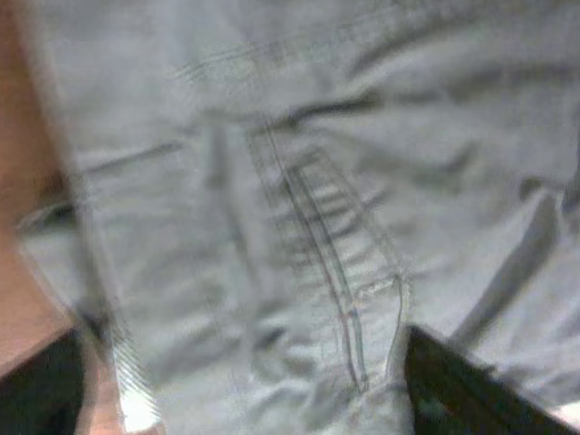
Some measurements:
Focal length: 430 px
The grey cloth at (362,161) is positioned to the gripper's right.
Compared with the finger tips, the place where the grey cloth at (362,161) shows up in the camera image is higher.
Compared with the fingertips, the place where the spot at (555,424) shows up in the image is lower.
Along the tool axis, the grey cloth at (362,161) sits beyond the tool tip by 158 mm.
